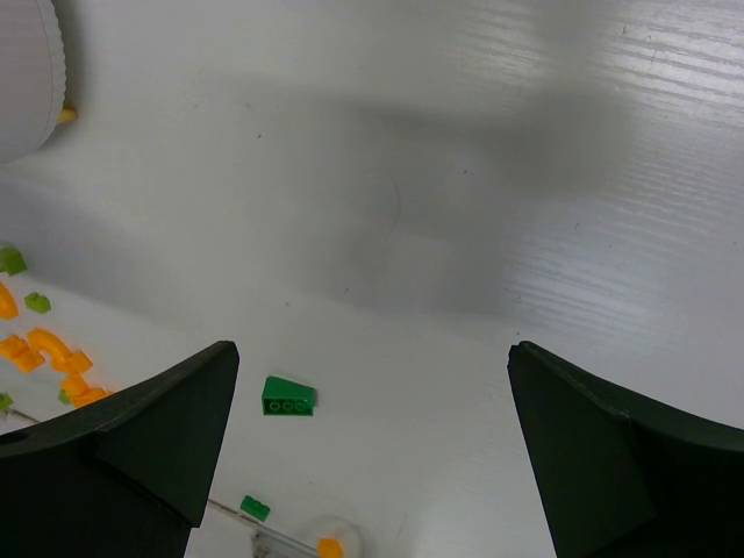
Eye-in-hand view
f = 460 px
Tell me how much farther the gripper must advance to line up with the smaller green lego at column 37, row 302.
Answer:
Around 13.7 cm to go.
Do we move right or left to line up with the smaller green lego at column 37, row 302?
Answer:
The answer is left.
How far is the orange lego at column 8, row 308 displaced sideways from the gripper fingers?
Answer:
29.3 cm left or so.
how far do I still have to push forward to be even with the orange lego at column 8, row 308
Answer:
Something like 14.4 cm.
